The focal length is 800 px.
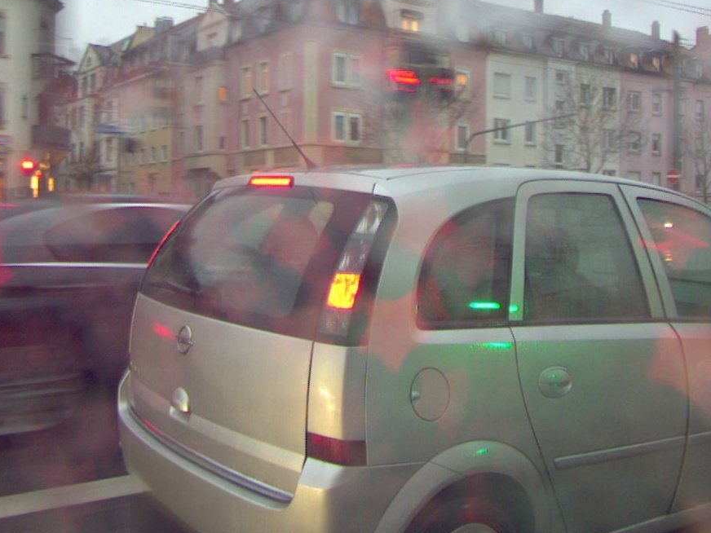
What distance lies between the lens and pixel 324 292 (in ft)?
7.50

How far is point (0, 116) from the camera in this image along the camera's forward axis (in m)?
36.9

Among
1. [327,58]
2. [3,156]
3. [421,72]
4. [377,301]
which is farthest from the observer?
[327,58]

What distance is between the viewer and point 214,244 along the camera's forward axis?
86.0 inches

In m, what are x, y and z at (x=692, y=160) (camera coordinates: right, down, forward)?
(13.48, -4.22, 34.78)

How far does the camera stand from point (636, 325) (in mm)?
3505

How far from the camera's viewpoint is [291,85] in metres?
49.3

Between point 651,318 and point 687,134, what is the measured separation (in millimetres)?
33935

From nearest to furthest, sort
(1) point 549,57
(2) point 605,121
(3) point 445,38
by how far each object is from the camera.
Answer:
1. (3) point 445,38
2. (1) point 549,57
3. (2) point 605,121

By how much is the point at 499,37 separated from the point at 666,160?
26.0 meters

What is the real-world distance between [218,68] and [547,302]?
55470 mm

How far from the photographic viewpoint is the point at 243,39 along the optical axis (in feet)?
175

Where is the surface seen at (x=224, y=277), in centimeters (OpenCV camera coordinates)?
(-35, 3, 214)

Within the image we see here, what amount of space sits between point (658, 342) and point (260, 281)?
5.81ft

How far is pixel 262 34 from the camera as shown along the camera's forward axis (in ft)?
168

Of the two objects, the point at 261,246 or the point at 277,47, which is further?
the point at 277,47

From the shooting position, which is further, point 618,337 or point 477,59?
point 477,59

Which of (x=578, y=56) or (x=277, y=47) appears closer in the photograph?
(x=277, y=47)

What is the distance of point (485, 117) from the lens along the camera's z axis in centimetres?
5778

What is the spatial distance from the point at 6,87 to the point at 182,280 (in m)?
39.5

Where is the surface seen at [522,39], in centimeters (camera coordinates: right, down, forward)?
(1209, -1612, 6056)

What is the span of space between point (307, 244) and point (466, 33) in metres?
56.9

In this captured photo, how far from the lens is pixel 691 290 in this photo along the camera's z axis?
353cm
